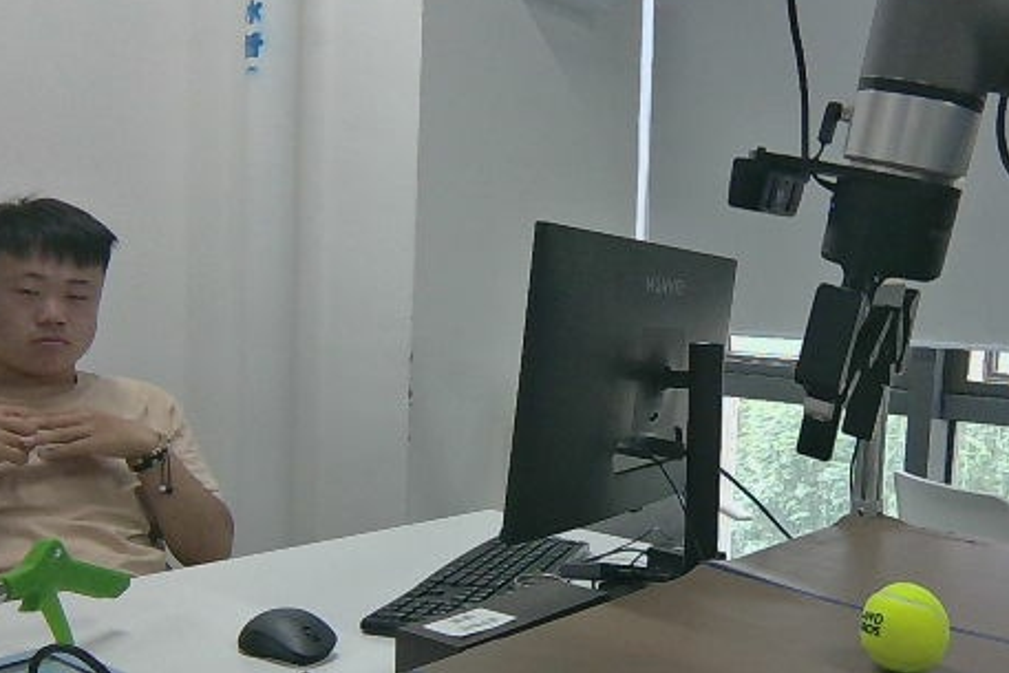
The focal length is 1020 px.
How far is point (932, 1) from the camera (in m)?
0.554
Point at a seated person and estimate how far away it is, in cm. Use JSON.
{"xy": [54, 413], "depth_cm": 157.9}
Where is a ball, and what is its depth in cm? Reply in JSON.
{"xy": [904, 629], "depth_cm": 77.2}
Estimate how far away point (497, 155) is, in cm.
251.1
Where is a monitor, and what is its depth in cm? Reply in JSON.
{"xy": [617, 380], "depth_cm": 113.1}
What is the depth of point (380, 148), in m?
2.345
